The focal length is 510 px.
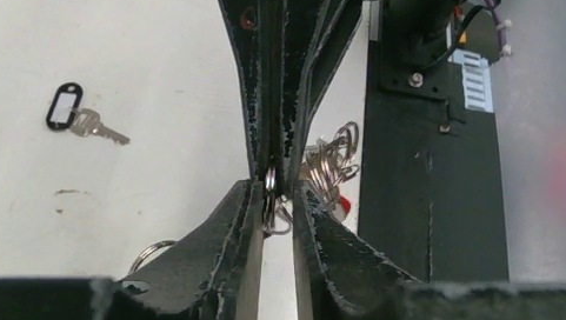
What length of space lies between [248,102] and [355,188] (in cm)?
30.0

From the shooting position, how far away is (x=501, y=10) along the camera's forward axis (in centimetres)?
55.8

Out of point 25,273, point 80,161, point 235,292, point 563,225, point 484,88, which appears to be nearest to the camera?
point 235,292

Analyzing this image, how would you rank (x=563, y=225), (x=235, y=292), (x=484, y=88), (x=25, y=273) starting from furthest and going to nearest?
1. (x=484, y=88)
2. (x=563, y=225)
3. (x=25, y=273)
4. (x=235, y=292)

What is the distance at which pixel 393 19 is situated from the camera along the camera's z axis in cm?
50.2

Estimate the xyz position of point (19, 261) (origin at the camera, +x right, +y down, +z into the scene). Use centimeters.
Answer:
(-18.6, 7.2, 36.3)

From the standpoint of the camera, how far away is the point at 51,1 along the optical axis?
0.470 meters

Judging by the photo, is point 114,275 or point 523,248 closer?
point 114,275

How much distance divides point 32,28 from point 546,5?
0.545 metres

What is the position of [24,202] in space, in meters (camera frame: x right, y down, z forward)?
(-0.194, 0.032, 0.383)

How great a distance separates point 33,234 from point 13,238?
14 mm

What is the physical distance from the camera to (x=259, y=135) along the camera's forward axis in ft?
0.466

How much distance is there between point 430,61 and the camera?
1.613 ft

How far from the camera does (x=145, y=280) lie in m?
0.077

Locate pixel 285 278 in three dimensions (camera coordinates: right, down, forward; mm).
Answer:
(2, 87, 385)

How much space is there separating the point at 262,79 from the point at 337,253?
0.199 ft

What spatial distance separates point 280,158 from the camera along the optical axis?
0.476 ft

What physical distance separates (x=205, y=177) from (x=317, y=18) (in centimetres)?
29.6

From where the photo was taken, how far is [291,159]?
14.6 cm

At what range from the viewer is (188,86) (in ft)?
1.472

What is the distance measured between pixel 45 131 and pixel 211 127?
134 mm

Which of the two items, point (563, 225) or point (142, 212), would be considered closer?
point (142, 212)

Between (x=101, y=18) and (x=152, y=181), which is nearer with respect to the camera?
(x=152, y=181)
